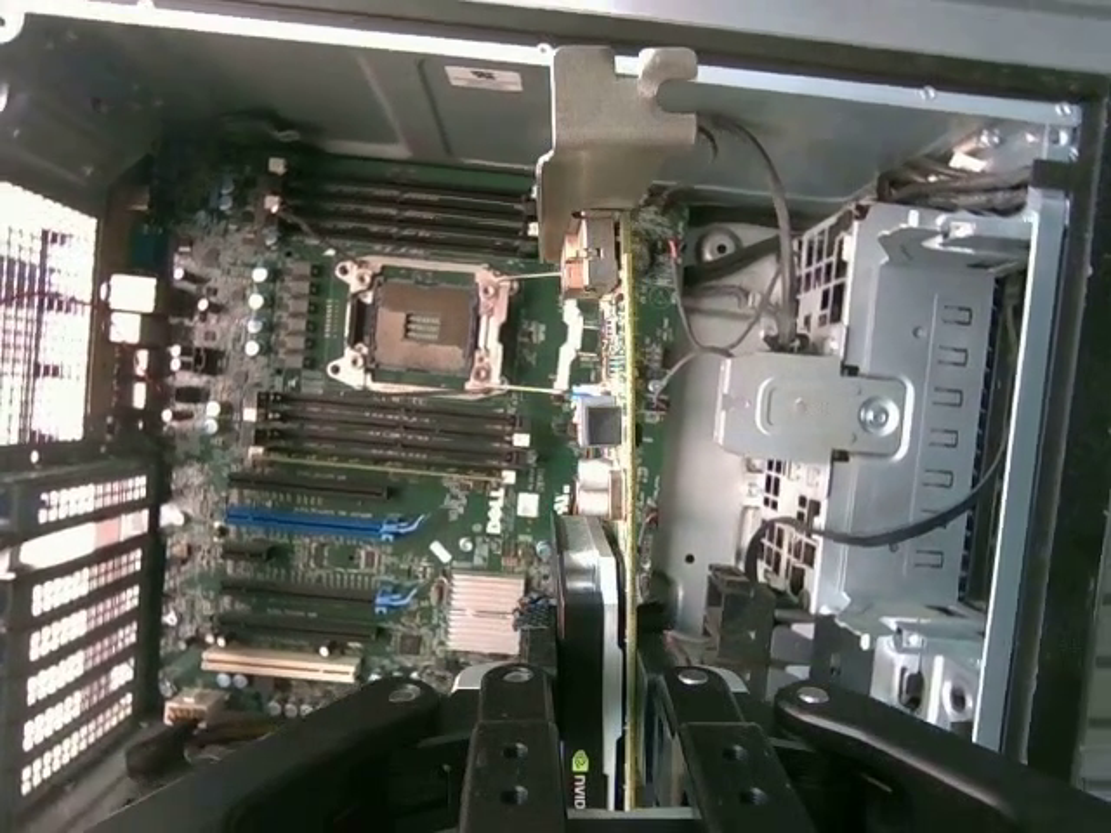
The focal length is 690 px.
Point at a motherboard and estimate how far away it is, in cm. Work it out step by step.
Position in the image: (400, 394)
Edges: (163, 427), (662, 452)
Span in pixels = sqrt((662 - 163)**2 + (452 - 427)**2) = 500 px
Physical span ~ 28.5 cm
Depth = focal length * physical span / span in pixels = 690 * 28.5 / 500 = 39.3 cm
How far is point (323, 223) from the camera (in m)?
0.383
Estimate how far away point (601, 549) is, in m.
0.141
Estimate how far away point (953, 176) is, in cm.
29.6
